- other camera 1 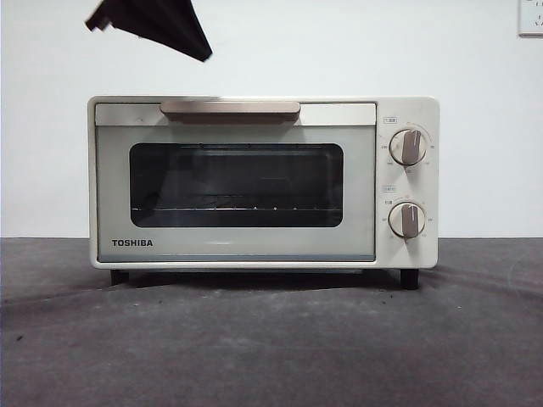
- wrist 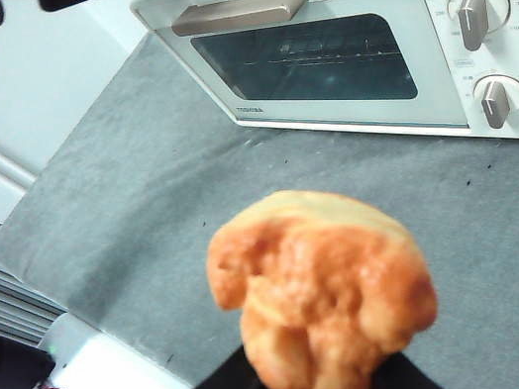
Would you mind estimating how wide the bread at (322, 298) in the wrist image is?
Roughly 1.5 in.
